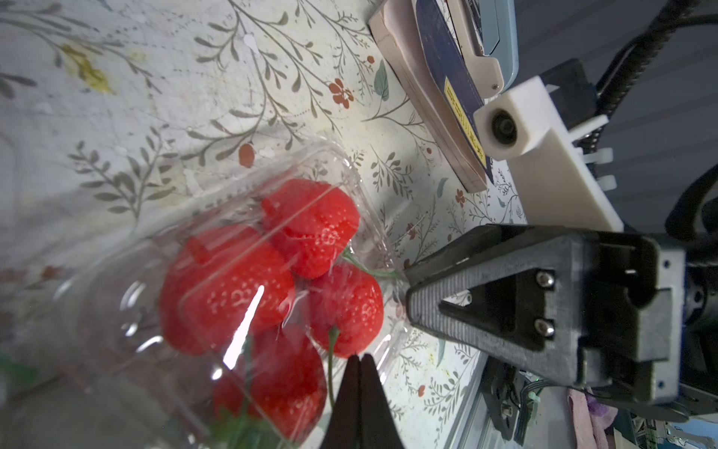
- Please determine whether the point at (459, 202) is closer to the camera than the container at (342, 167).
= No.
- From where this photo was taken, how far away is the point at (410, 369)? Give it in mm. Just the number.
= 175
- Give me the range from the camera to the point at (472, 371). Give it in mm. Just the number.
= 234
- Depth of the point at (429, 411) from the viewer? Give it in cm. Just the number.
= 18
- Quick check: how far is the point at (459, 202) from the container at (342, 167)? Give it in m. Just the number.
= 0.15
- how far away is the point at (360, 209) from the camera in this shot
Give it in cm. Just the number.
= 16
